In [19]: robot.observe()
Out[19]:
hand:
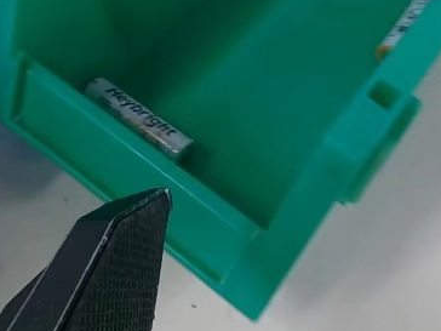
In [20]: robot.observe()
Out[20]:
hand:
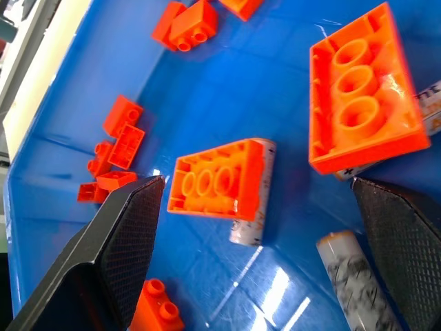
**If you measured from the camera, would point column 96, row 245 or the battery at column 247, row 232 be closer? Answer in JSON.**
{"estimate": "point column 96, row 245"}

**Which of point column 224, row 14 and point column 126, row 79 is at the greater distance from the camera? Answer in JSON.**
{"estimate": "point column 126, row 79"}

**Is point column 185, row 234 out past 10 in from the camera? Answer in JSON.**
{"estimate": false}

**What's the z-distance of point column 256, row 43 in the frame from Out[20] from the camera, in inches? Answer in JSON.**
{"estimate_in": 6.7}

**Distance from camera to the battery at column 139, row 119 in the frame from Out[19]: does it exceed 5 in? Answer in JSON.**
{"estimate": true}

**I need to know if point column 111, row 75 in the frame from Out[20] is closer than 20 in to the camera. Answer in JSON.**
{"estimate": true}

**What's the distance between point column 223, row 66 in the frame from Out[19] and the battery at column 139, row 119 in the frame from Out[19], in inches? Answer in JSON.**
{"estimate_in": 2.4}

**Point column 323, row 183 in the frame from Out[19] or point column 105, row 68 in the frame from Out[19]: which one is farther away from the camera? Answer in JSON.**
{"estimate": "point column 105, row 68 in the frame from Out[19]"}

